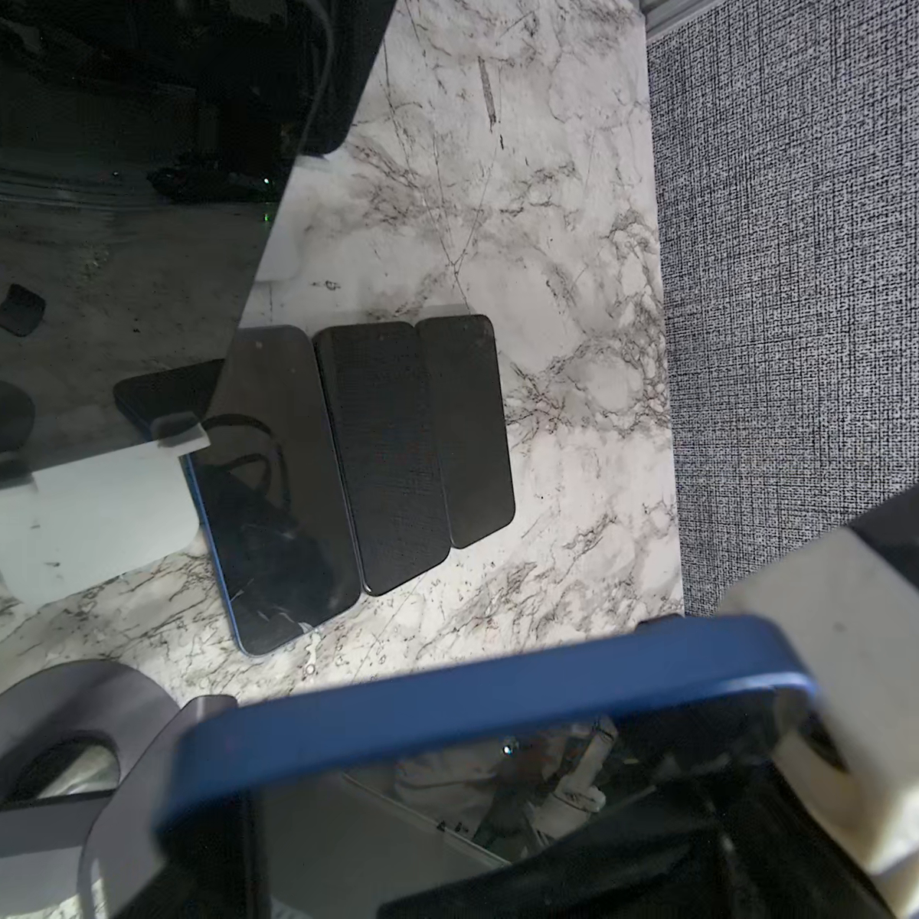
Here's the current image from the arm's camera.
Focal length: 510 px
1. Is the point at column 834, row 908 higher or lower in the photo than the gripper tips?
Lower
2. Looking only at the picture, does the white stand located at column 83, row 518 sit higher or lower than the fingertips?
Higher
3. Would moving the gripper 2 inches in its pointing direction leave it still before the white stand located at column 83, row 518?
Yep
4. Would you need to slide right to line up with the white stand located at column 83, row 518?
Nope
